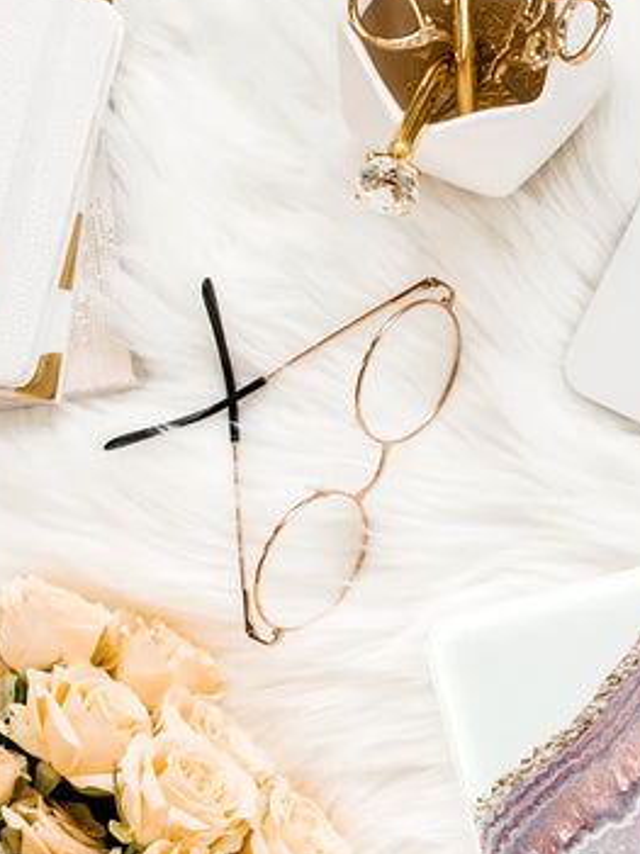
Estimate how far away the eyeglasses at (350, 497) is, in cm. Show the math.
Endpoints: (455, 290), (245, 635)
Actual size ≈ 19.3 cm
Apparent size = √((455 − 245)² + (635 − 290)²) = 404 px
Focal length ≈ 1110 px
Depth = focal length × actual size ÷ apparent size = 1110 × 19.3 ÷ 404 = 53.0 cm
